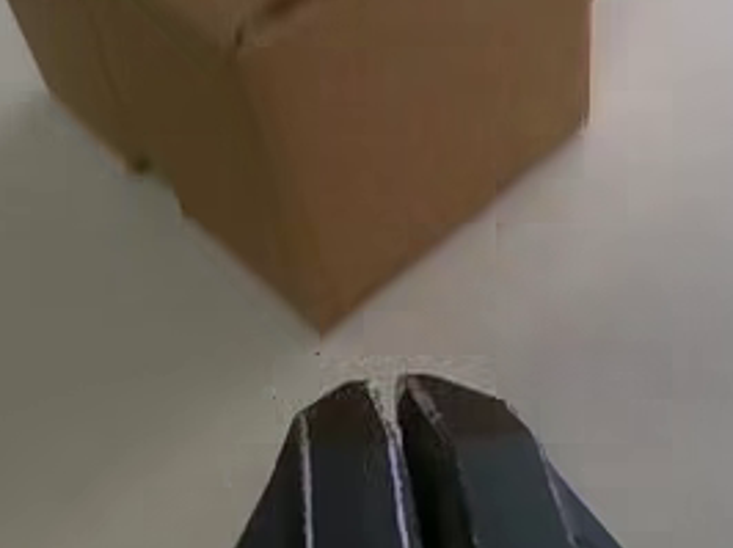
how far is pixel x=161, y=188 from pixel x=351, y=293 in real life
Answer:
5.3cm
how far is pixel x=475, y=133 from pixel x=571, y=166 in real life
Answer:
2.9cm
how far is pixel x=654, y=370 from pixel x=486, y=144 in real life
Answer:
5.1cm
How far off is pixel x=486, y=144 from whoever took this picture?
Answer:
20.2cm
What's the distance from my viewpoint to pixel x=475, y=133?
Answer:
19.8cm
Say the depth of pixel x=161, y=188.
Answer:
23.1cm
